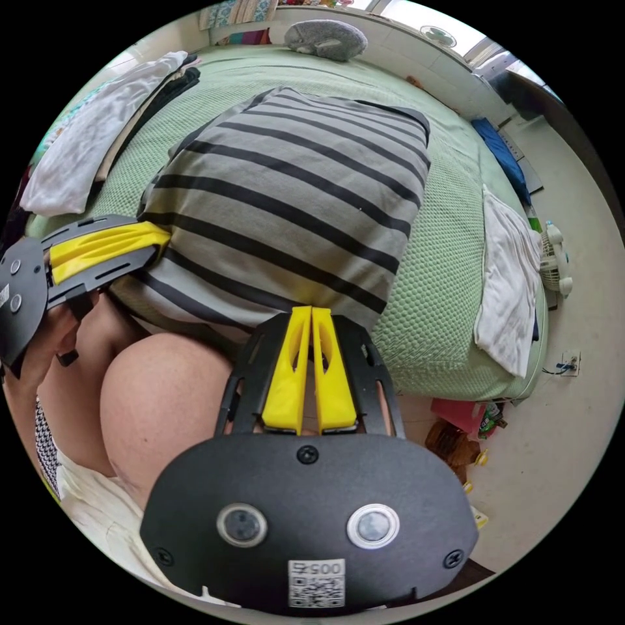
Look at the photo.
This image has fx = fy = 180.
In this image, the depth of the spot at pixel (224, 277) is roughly 4.9 in.
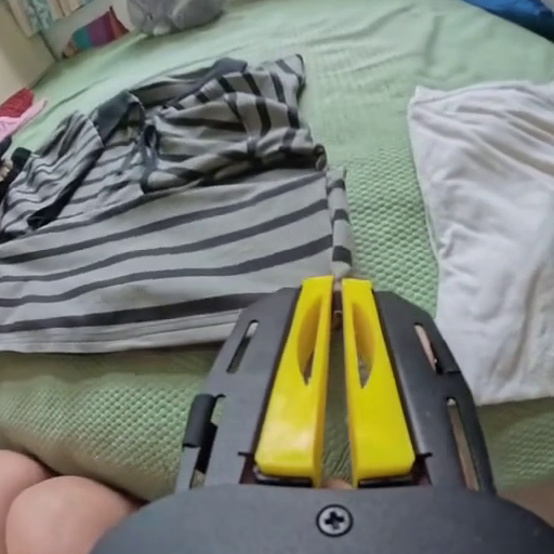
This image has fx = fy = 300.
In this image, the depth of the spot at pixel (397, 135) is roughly 10.8 in.
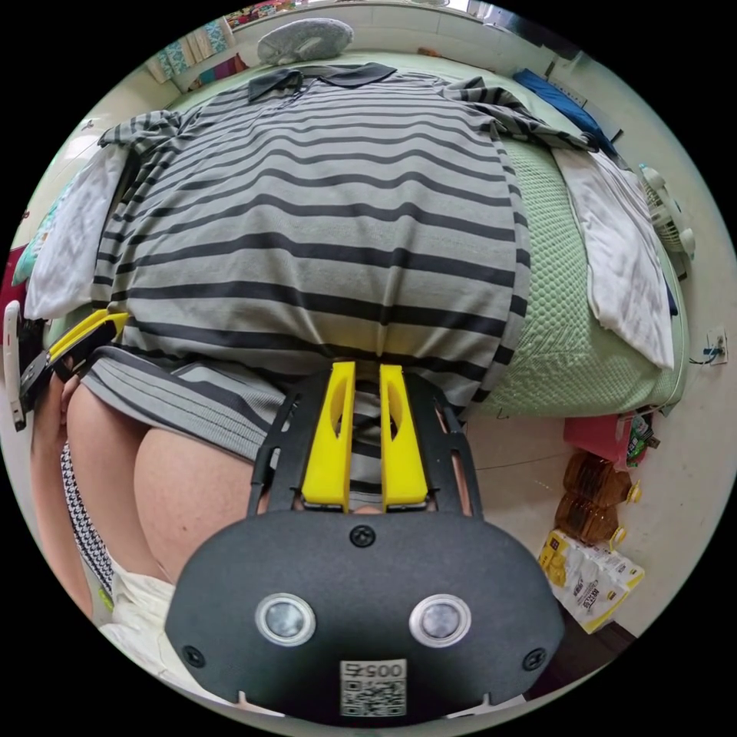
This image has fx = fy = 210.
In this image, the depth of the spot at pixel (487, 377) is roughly 5.4 in.
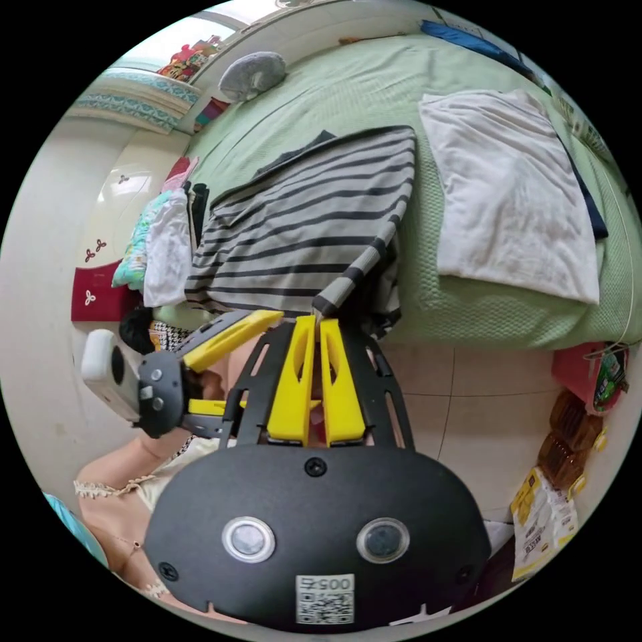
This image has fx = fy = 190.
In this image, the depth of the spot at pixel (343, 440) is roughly 2.3 in.
